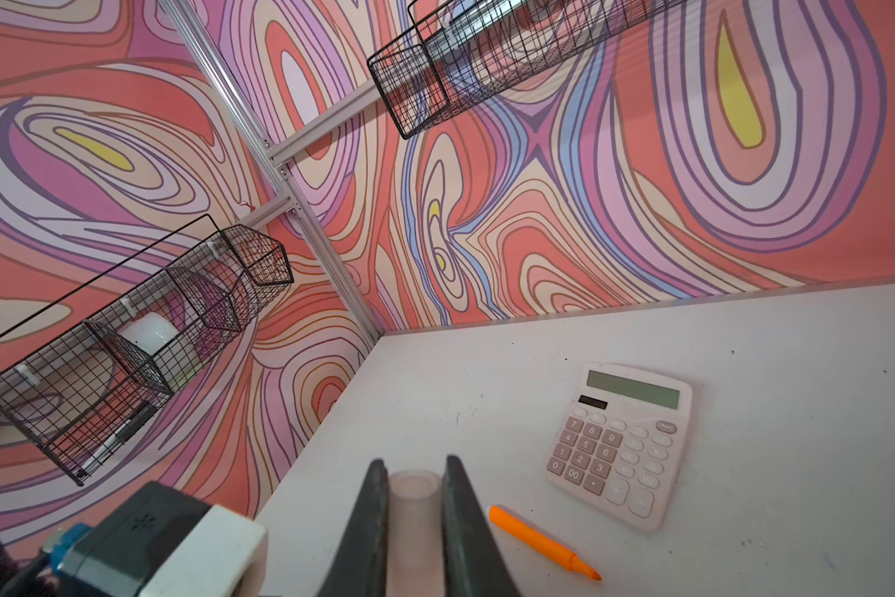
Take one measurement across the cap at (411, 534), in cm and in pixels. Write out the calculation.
Physical span ≈ 1.0 cm
Edges: (387, 534), (441, 534)
Apparent span = 441 − 387 = 54 px
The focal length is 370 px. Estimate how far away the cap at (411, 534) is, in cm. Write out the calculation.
Distance from the camera = focal length × physical span ÷ apparent span = 370 × 1.0 ÷ 54 = 6.9 cm
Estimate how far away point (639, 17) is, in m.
0.43
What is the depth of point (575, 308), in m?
0.66
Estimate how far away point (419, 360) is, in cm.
74.0
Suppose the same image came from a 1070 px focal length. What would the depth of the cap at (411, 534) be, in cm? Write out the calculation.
Distance from the camera = focal length × physical span ÷ apparent span = 1070 × 1.0 ÷ 54 = 19.8 cm
